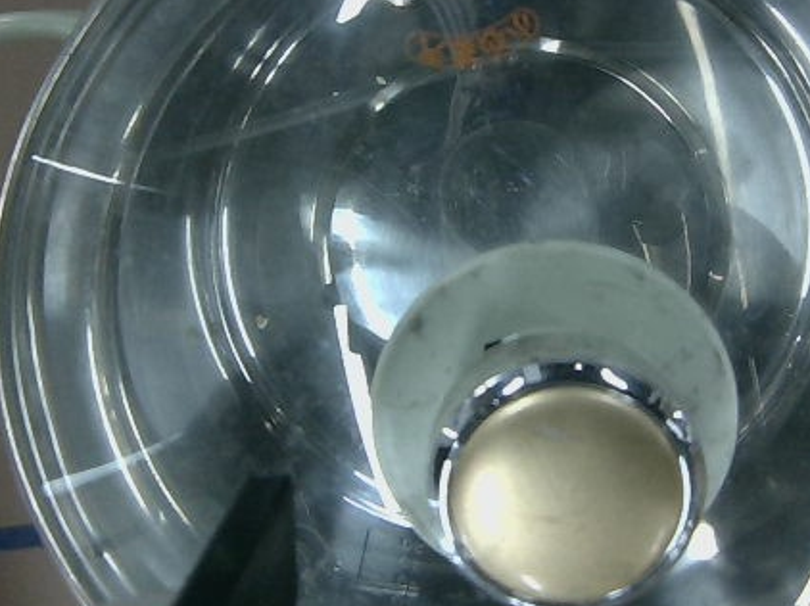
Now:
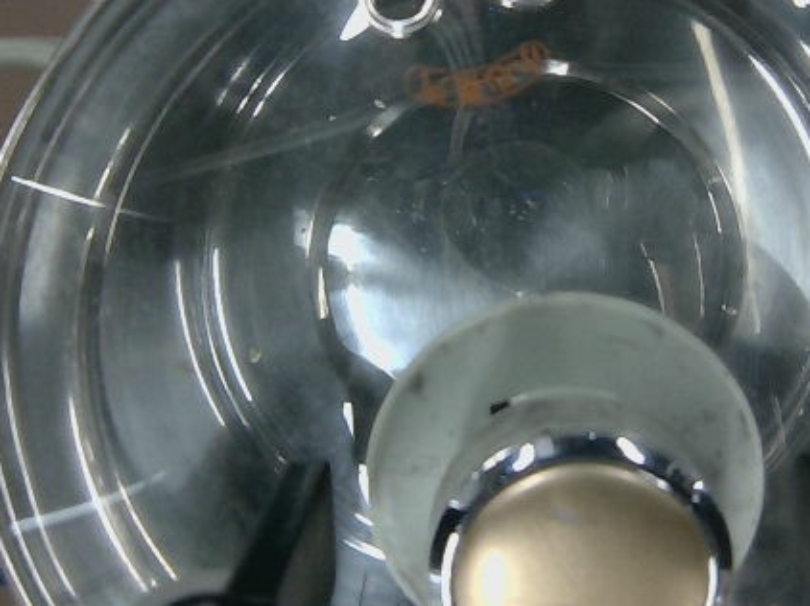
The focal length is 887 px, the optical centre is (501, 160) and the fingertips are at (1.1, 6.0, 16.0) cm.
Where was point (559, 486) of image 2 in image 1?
[546, 409]
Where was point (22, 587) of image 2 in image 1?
[54, 542]
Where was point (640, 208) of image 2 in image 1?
[629, 179]
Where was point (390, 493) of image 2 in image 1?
[391, 426]
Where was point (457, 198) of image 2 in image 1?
[455, 171]
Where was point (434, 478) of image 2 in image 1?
[432, 412]
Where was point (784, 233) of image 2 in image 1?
[767, 203]
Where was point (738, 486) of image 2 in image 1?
[713, 420]
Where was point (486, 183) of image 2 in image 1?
[483, 155]
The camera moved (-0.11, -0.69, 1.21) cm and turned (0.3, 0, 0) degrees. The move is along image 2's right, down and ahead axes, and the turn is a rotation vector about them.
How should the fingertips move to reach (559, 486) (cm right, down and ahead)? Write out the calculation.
Match in image 1: (546, 409)
Lens distortion: small
Without the rotation = (546, 409) rotated by (-0.3, 0, 0) degrees = (546, 414)
Parallax in y = 414 - 486 = -72 px
Pixels from centre = 414 - 160 = 254 px
Depth = (focal length × move down - pixels from centre × move ahead) / parallax = (887 × (-0.69) - 254 × 1.21) / (-72) = (-612.03 - 307.34) / (-72) = -919.37 / (-72) = 12.8 cm
Right of the camera = (x - centre x) × depth / focal length = (559 - 501) × 12.8 / 887 = 0.8 cm
Down from the camera = (y - centre y) × depth / focal length = (486 - 160) × 12.8 / 887 = 4.7 cm
Offset = (right, down, depth) - fingertips = (0.8, 4.7, 12.8) - (1.1, 6.0, 16.0) = (-0.3, -1.3, -3.2) cm
Would the fingertips close on that exact spot? maybe
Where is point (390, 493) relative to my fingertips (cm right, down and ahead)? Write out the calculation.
Match in image 1: (391, 426)
Lens distortion: small
Without the rotation = (391, 426) rotated by (-0.3, 0, 0) degrees = (391, 431)
Parallax in y = 431 - 493 = -62 px
Pixels from centre = 431 - 160 = 271 px
Depth = (focal length × move down - pixels from centre × move ahead) / parallax = (887 × (-0.69) - 271 × 1.21) / (-62) = (-612.03 - 327.91) / (-62) = -939.94 / (-62) = 15.2 cm
Right of the camera = (x - centre x) × depth / focal length = (390 - 501) × 15.2 / 887 = -1.9 cm
Down from the camera = (y - centre y) × depth / focal length = (493 - 160) × 15.2 / 887 = 5.7 cm
Offset = (right, down, depth) - fingertips = (-1.9, 5.7, 15.2) - (1.1, 6.0, 16.0) = (-3.0, -0.3, -0.8) cm
Would the fingertips close on that exact spot? maybe
